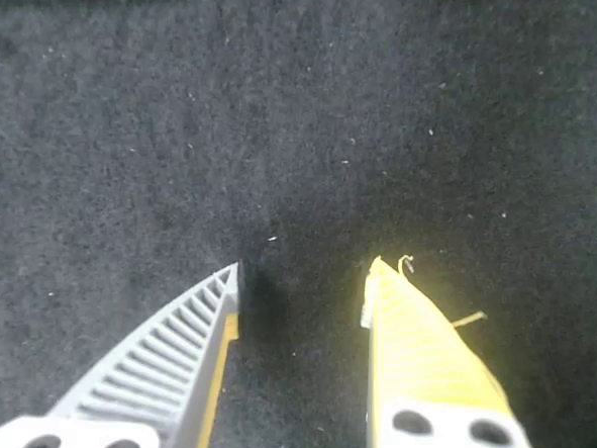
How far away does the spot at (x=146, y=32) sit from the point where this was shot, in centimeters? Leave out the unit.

12

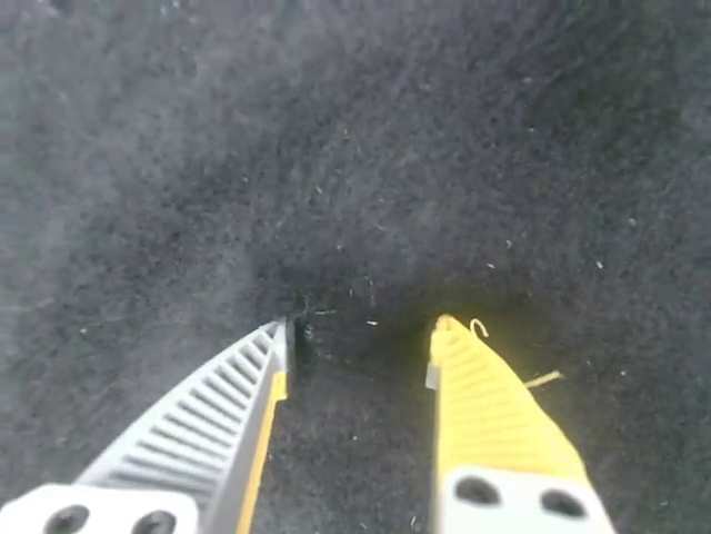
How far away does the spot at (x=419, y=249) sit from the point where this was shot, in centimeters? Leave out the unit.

12

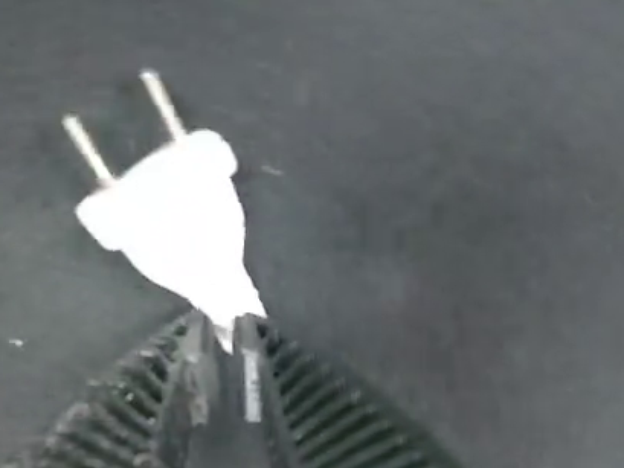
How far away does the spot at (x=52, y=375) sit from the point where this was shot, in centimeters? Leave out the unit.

13

